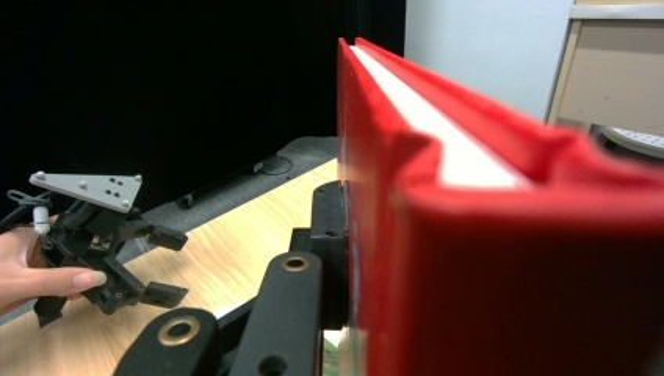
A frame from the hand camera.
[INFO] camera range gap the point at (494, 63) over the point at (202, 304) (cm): 102.5
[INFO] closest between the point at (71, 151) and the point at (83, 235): point at (83, 235)
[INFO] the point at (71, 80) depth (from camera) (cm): 104.4
